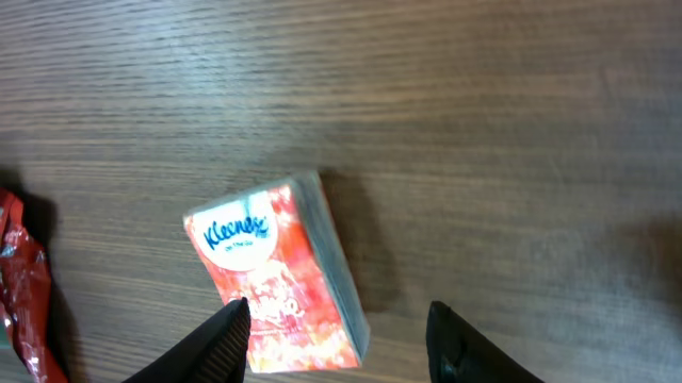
Is the pointing axis of your fingers within 5 centimetres of the long red packet at x=261, y=233?
yes
After going 2 centimetres forward, am I still short of the long red packet at x=261, y=233?
yes
